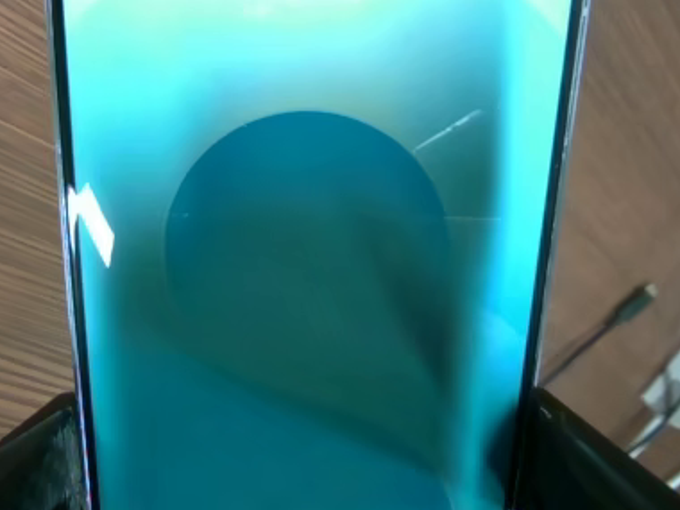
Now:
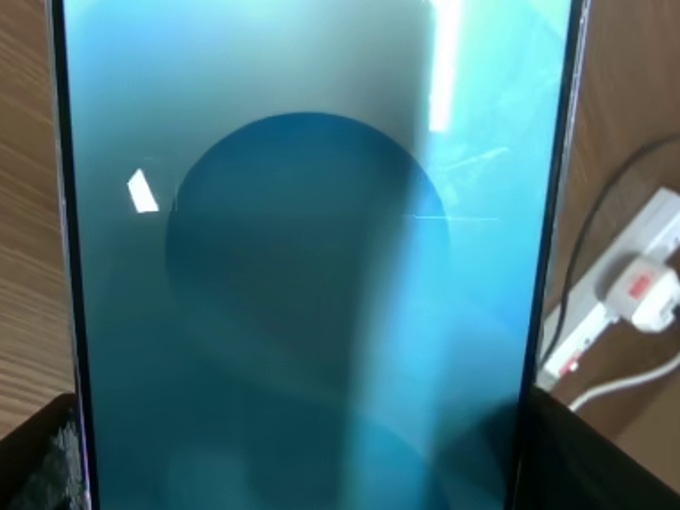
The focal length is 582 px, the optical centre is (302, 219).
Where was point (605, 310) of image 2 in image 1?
out of view
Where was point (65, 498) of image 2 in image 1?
on the gripper
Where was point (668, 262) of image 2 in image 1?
out of view
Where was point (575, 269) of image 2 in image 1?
out of view
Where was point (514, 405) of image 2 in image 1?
on the gripper
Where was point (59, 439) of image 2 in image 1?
on the gripper
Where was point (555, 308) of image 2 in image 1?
out of view
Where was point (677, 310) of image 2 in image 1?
out of view
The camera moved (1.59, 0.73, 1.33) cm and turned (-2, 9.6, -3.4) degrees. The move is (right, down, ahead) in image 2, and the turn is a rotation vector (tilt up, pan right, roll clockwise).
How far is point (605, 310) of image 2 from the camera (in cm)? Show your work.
Match in image 1: out of view, so can't triangulate
Estimated depth ≈ 45.9 cm
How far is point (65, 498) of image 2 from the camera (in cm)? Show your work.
Match in image 1: it moves with the camera, so can't triangulate
Estimated depth ≈ 8.1 cm
